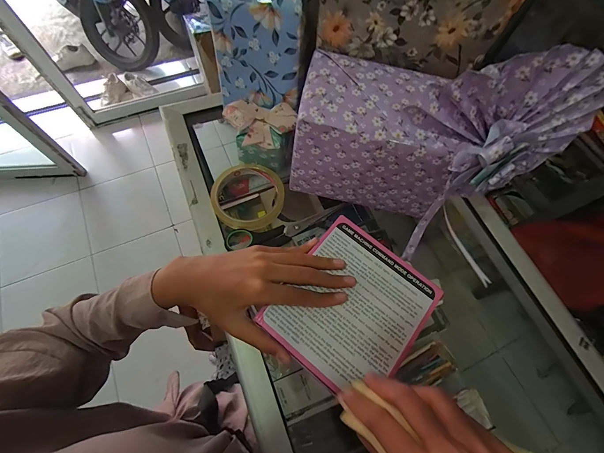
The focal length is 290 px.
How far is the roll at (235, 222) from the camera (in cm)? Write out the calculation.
Opposite edges: (210, 197), (285, 197)
True size ≈ 9.7 cm
Apparent size = 285 − 210 = 75 px
Depth = focal length × true size / apparent size = 290 × 9.7 / 75 = 37.5 cm
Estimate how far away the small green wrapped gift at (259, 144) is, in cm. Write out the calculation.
Opposite edges: (283, 102), (284, 180)
True size ≈ 9.8 cm
Apparent size = √((284 − 283)² + (180 − 102)²) = 78 px
Depth = focal length × true size / apparent size = 290 × 9.8 / 78 = 36.4 cm
